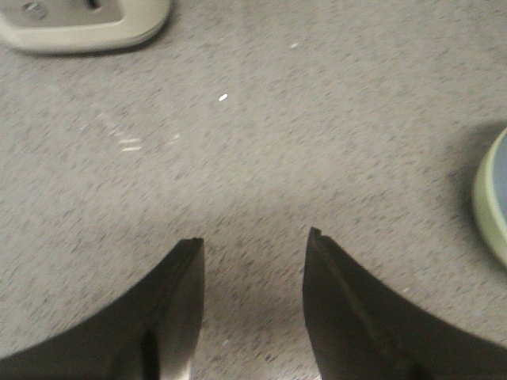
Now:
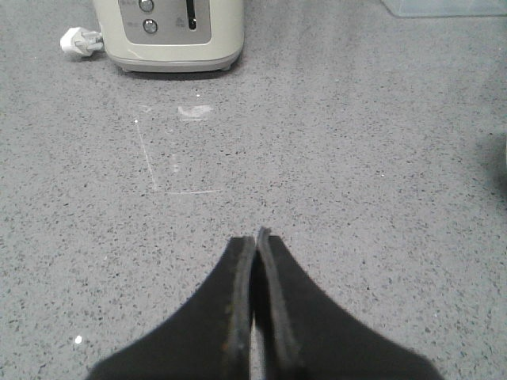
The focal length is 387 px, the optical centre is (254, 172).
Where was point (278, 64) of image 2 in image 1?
[221, 19]
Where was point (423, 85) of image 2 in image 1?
[397, 49]
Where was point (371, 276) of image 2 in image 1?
hidden
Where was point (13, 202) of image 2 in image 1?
out of view
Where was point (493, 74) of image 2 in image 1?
[481, 24]
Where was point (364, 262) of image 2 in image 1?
hidden
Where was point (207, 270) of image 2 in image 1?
hidden
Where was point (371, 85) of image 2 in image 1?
[335, 52]
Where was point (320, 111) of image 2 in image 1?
[273, 102]
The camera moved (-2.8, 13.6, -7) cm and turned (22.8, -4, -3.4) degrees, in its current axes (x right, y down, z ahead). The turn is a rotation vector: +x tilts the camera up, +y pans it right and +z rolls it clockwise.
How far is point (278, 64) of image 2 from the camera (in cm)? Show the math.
Same point in image 1: (221, 19)
Lens distortion: small
With the camera's turn undone = (221, 19) rotated by (-22.8, 4, 3.4) degrees = (254, 180)
Disparity in y = 180 - 64 = 116 px
Pixels from centre = 180 - 172 = 8 px
Depth = (focal length * move down - pixels from centre * move ahead) / disparity = (387 * 13.6 - 8 * (-7)) / 116 = (5263.2 - (-56)) / 116 = 5319.2 / 116 = 45.9 cm
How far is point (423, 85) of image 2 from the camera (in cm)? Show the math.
Same point in image 1: (397, 49)
Lens distortion: small
With the camera's turn undone = (397, 49) rotated by (-22.8, 4, 3.4) degrees = (425, 215)
Disparity in y = 215 - 85 = 130 px
Pixels from centre = 215 - 172 = 43 px
Depth = (focal length * move down - pixels from centre * move ahead) / disparity = (387 * 13.6 - 43 * (-7)) / 130 = (5263.2 - (-301)) / 130 = 5564.2 / 130 = 42.8 cm
